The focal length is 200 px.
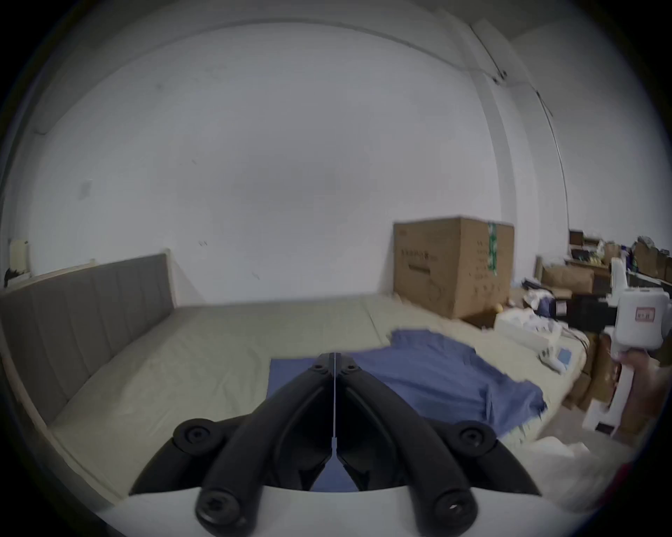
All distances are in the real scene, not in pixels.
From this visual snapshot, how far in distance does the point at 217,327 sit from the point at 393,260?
1160mm

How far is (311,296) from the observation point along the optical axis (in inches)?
49.22

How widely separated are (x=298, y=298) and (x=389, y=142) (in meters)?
1.270

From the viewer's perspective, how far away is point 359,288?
1.327m

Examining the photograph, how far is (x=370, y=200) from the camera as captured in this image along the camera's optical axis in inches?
49.42

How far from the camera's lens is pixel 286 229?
115.6 centimetres

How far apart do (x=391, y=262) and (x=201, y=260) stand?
126.4cm

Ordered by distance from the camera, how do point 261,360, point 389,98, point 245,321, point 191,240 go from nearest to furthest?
point 261,360 < point 245,321 < point 191,240 < point 389,98

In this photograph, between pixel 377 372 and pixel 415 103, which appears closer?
pixel 377 372

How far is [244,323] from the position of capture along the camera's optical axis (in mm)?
838

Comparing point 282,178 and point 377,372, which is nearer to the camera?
point 377,372

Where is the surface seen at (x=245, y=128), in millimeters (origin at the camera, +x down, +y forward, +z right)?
(-907, 984, -585)

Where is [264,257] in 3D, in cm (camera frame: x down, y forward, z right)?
(-7.2, 114.6, -43.3)

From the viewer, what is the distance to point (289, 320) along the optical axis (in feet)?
2.930

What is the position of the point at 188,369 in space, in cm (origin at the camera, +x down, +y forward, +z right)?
(31.3, 46.0, -46.3)

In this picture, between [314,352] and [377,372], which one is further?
[314,352]

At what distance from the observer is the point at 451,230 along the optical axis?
31.56 inches

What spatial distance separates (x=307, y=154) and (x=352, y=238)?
0.622 meters

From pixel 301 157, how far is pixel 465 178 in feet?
4.664

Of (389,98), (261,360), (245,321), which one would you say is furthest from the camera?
(389,98)

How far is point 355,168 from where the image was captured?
3.928 feet

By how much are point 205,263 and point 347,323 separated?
916mm

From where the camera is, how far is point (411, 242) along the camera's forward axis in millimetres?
1138
